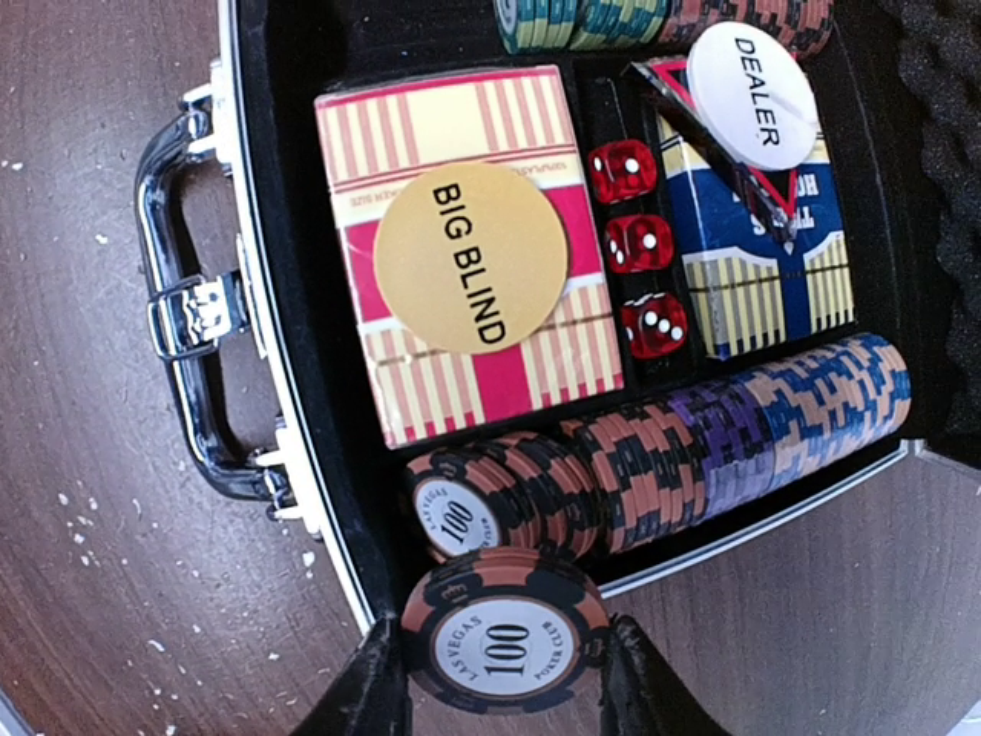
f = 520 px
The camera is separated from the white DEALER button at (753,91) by 12.2 cm.
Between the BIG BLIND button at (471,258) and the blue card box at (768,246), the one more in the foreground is the BIG BLIND button.
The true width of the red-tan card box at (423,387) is 6.2 cm.
